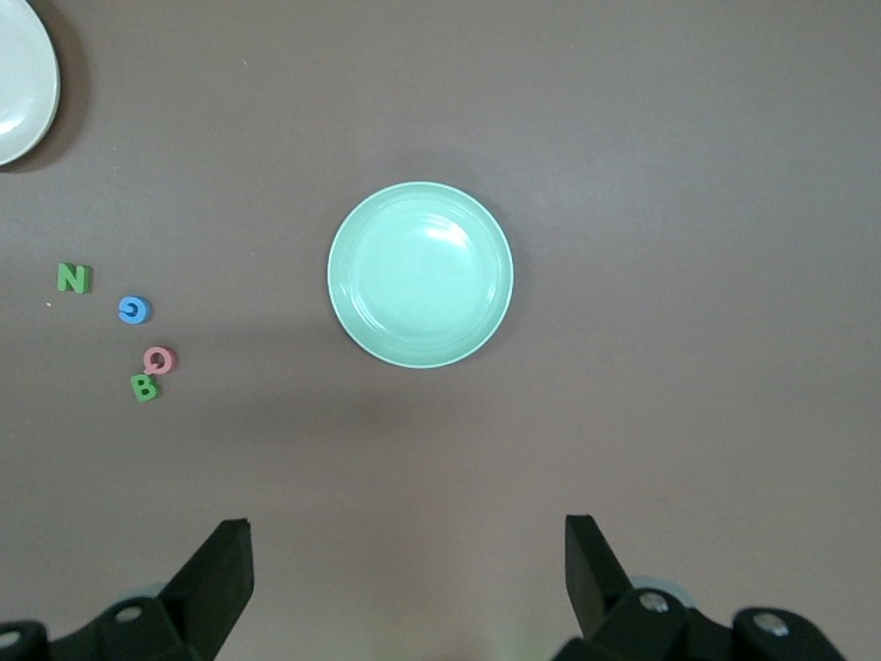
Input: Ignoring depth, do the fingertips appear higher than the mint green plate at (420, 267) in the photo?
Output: No.
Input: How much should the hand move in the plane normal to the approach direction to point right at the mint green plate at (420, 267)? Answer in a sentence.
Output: Move 10 mm to the left and 81 mm up.
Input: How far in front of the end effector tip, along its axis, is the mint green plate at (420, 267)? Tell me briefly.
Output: 436 mm more.
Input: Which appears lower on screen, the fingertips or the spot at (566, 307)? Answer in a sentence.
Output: In the picture, the fingertips appear lower than the spot at (566, 307).
